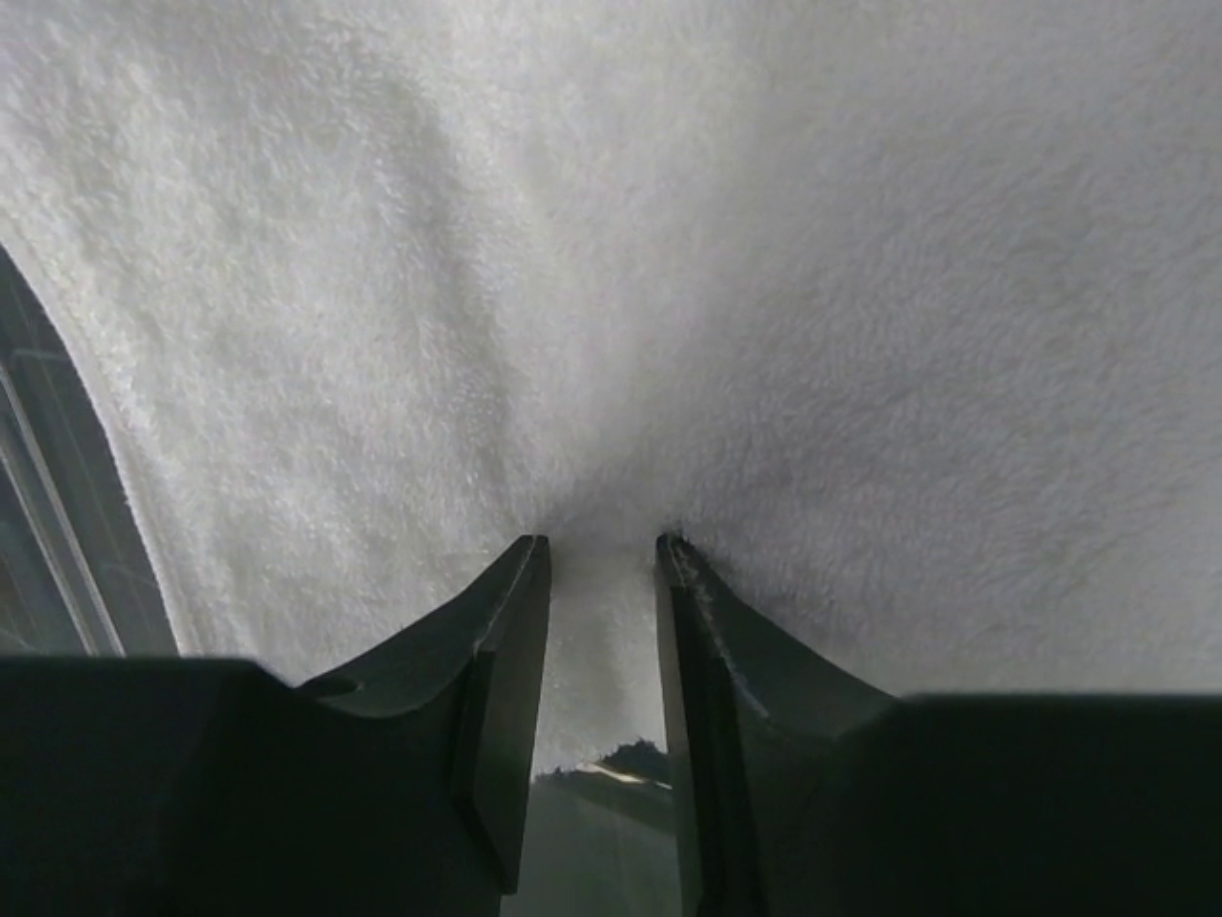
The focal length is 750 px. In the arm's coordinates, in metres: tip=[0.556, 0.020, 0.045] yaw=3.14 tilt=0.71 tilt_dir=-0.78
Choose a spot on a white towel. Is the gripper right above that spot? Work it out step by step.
White towel: pixel (837, 287)
Where the gripper would land: (611, 538)
Offset right in the picture ≈ 0.038 m
Offset up in the picture ≈ 0.054 m
Picture right, in the arm's axes = (cos(yaw), sin(yaw)) = (cos(3.14), sin(3.14)) = (-1.000, 0.002)
Picture up, in the arm's axes = (-sin(yaw), cos(yaw)) = (-0.002, -1.000)
Move = offset right · picture right + offset up · picture up = 0.038 · (-1.000, 0.002) + 0.054 · (-0.002, -1.000) = (-0.038, -0.054) m
Goal = tip + move = (0.556, 0.020) + (-0.038, -0.054) = (0.518, -0.034) m
Distance to move = √((-0.038)² + (-0.054)²) = 0.066 m
Lined up (within 0.02 m)? 0.066 ≥ 0.02, so no
